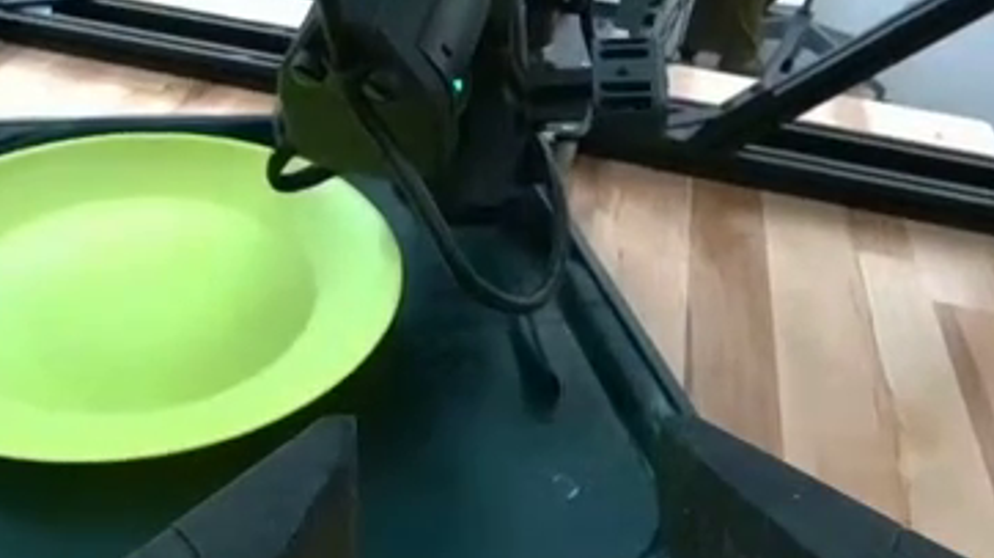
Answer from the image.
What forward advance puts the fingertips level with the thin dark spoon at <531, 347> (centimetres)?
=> 28.9
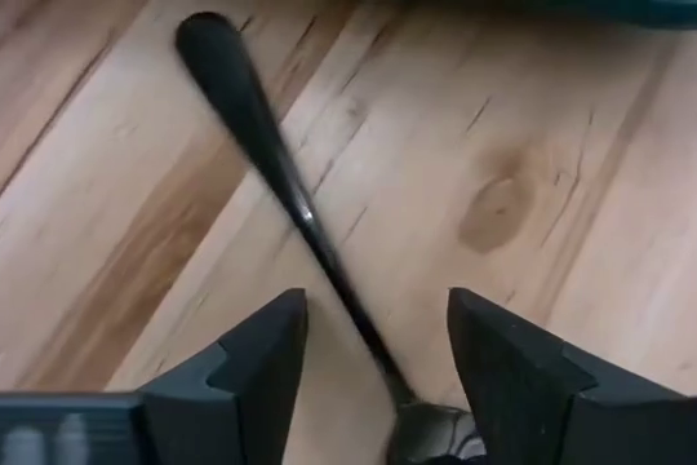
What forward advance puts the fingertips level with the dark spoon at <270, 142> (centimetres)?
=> 0.8
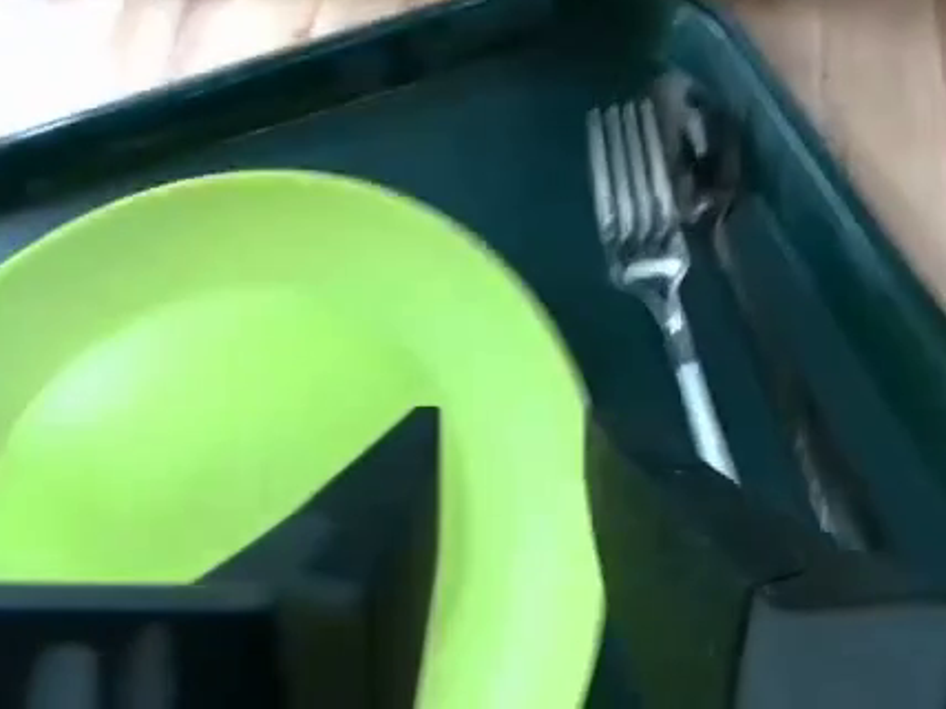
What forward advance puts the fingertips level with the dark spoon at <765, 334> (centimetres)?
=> 11.2
